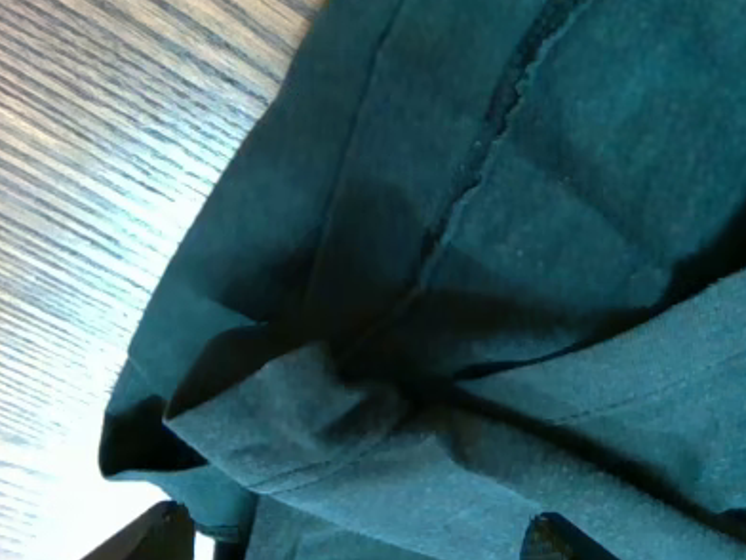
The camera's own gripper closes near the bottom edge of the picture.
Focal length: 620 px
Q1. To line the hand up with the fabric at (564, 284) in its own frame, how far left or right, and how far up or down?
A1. 43 millimeters right and 22 millimeters up

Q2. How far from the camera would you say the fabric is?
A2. 128 millimeters

